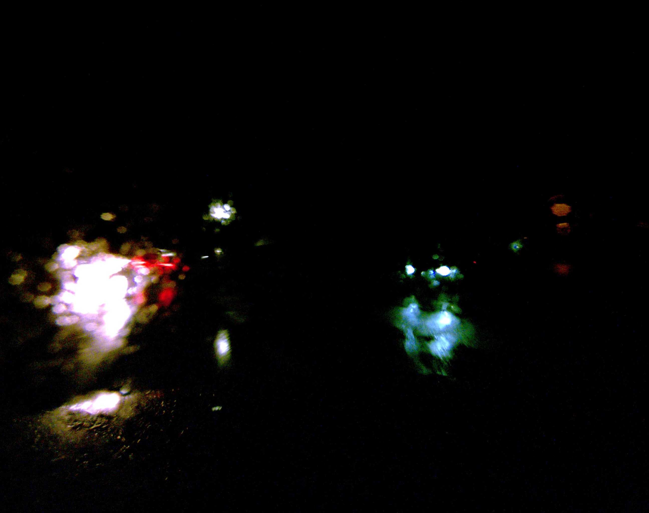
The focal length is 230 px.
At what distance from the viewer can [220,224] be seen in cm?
5193

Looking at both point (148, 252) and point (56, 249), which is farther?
point (56, 249)

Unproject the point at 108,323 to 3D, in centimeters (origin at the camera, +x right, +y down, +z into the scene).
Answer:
(-547, 162, 573)

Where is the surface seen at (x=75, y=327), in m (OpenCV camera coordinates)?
(-6.08, 1.66, 5.53)

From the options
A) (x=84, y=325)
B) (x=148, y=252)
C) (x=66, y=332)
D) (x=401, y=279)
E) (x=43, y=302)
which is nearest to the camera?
(x=66, y=332)

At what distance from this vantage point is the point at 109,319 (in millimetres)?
6199

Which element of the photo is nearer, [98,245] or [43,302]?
[43,302]

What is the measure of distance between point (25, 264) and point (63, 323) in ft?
123

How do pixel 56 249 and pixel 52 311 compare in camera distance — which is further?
pixel 56 249

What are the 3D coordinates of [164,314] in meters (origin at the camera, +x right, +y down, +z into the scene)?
(-4.81, 1.66, 6.80)

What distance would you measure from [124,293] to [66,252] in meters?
52.9

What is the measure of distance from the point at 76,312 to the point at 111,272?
1340 cm

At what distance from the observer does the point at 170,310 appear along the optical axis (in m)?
7.25

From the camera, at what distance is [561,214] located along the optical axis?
35.3 metres

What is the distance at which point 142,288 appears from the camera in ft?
48.6

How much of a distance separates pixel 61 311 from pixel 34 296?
546 cm

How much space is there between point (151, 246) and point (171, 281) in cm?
2576

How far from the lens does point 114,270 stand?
18.2 metres

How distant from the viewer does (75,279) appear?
1702cm

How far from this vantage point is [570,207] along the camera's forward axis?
3453 centimetres

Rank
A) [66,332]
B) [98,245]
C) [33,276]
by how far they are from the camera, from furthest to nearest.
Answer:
[98,245], [33,276], [66,332]

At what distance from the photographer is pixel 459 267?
10.3 metres

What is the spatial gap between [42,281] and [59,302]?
12.4 m
